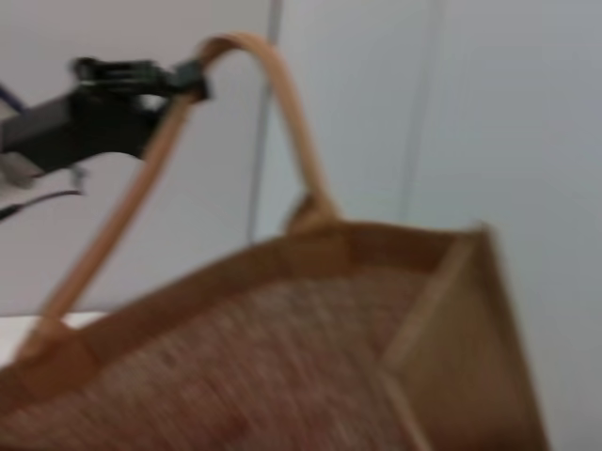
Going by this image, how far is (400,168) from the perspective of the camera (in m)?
0.647

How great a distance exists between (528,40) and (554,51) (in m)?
0.032

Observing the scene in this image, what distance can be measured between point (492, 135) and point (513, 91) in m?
0.043

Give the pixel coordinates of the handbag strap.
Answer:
(289, 101)

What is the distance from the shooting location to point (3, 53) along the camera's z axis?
28.52 inches

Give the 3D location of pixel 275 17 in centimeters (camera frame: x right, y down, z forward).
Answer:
(-4.9, -32.1, 87.8)

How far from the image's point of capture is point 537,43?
0.488 metres

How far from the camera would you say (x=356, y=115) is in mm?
727

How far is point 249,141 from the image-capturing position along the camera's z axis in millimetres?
912

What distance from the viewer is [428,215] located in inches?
23.74

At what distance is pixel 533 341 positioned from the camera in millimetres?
484

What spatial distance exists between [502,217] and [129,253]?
0.568m

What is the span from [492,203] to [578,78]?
0.129m

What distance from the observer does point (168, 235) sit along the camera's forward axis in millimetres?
885

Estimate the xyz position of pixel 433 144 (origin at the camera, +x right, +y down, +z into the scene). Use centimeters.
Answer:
(13.2, -8.7, 60.0)

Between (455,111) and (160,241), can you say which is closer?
(455,111)

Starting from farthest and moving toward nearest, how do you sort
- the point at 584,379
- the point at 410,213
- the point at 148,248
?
the point at 148,248 > the point at 410,213 > the point at 584,379

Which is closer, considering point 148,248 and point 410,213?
point 410,213
